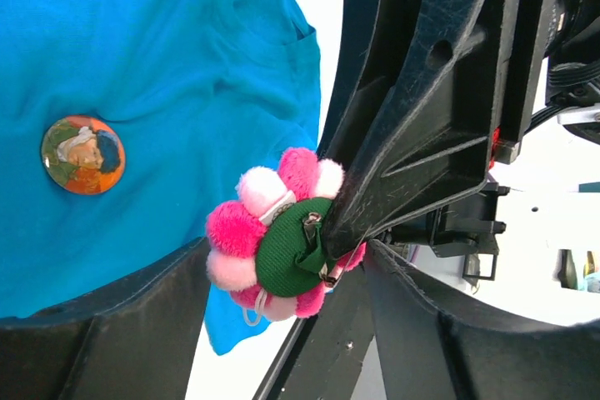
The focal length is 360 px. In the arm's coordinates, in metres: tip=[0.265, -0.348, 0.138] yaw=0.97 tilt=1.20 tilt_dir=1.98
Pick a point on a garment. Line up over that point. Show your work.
Garment: at (197, 81)
Where the gripper would land: (288, 245)
Error right in the image ≈ 0.036 m, after correcting for the viewing angle (in raw pixels, the point is left of the landing spot)
Error up in the image ≈ 0.103 m
Image right, in the arm's axes = (cos(yaw), sin(yaw)) = (cos(0.97), sin(0.97)) = (0.565, 0.825)
Image up, in the arm's axes = (-sin(yaw), cos(yaw)) = (-0.825, 0.565)
Move = error right × image right + error up × image up = 0.036 × (0.565, 0.825) + 0.103 × (-0.825, 0.565) = (-0.065, 0.088) m
Target = tip + move = (0.265, -0.348) + (-0.065, 0.088) = (0.200, -0.260) m
Distance to move = √((-0.065)² + 0.088²) = 0.109 m
Already lined up (within 0.02 m)? 0.109 ≥ 0.02, so no
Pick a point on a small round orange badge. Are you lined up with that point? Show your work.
Small round orange badge: at (82, 147)
Where the gripper would land: (288, 245)
Error right in the image ≈ -0.033 m
Error up in the image ≈ 0.048 m
Image right, in the arm's axes = (cos(yaw), sin(yaw)) = (cos(0.97), sin(0.97)) = (0.565, 0.825)
Image up, in the arm's axes = (-sin(yaw), cos(yaw)) = (-0.825, 0.565)
Move = error right × image right + error up × image up = -0.033 × (0.565, 0.825) + 0.048 × (-0.825, 0.565) = (-0.058, 0.000) m
Target = tip + move = (0.265, -0.348) + (-0.058, 0.000) = (0.207, -0.348) m
Distance to move = √((-0.058)² + 0.000²) = 0.058 m
Lined up (within 0.02 m)? 0.058 ≥ 0.02, so no
